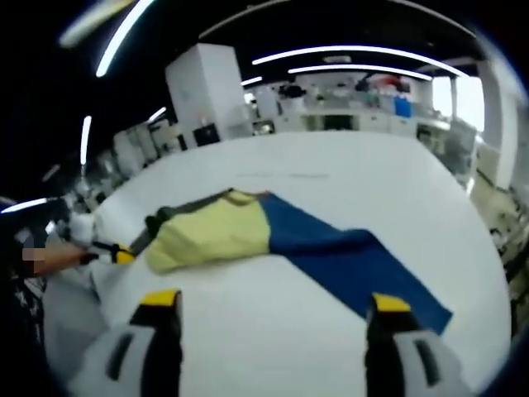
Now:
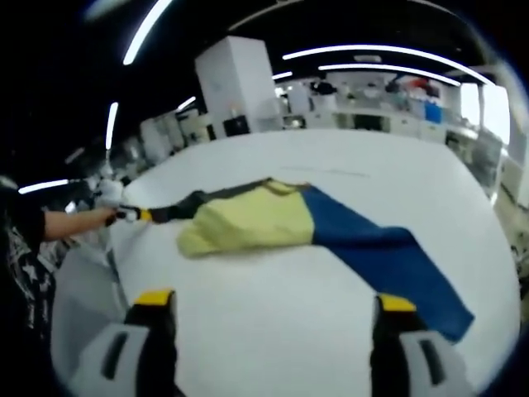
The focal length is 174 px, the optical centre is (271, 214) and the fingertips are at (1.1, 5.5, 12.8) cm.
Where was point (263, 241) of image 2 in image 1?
[222, 253]
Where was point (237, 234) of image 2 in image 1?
[197, 249]
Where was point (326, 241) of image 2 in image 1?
[282, 249]
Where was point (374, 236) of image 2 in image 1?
[333, 241]
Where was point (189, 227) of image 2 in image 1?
[154, 245]
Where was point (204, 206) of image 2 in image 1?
[165, 223]
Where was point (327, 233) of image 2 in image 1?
[284, 241]
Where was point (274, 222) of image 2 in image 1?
[233, 234]
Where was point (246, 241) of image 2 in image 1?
[206, 254]
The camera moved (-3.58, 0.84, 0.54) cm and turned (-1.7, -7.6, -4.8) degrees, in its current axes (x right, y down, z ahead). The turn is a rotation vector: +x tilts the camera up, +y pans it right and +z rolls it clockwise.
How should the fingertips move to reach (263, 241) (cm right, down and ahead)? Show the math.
Same point in image 1: (222, 253)
Lens distortion: too large to triangulate
Depth ≈ 27.3 cm
Right of the camera = (x − centre x) × depth ÷ focal length = (263 − 271) × 27.3 ÷ 174 = -1.3 cm
Down from the camera = (y − centre y) × depth ÷ focal length = (241 − 214) × 27.3 ÷ 174 = 4.2 cm
From the fingertips = (right, down, depth) − fingertips = (-1.3, 4.2, 27.3) − (1.1, 5.5, 12.8) = (-2.4, -1.3, 14.5) cm
Between the fingers? no
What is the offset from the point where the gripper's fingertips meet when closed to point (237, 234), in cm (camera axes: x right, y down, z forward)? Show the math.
Same point in image 1: (197, 249)
Lens distortion: too large to triangulate
Depth ≈ 27.4 cm
Right of the camera = (x − centre x) × depth ÷ focal length = (237 − 271) × 27.4 ÷ 174 = -5.4 cm
Down from the camera = (y − centre y) × depth ÷ focal length = (234 − 214) × 27.4 ÷ 174 = 3.1 cm
From the fingertips = (right, down, depth) − fingertips = (-5.4, 3.1, 27.4) − (1.1, 5.5, 12.8) = (-6.5, -2.4, 14.6) cm
Between the fingers? no
